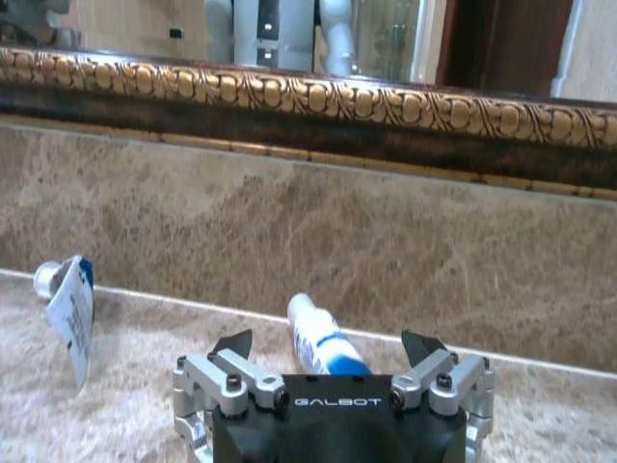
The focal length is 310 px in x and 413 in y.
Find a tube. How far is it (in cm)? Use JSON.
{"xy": [316, 337], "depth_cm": 24.4}
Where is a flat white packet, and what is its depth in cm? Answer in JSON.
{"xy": [69, 307], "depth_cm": 23.3}
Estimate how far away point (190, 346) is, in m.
0.28
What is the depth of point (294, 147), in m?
0.29
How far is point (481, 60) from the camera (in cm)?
107.0
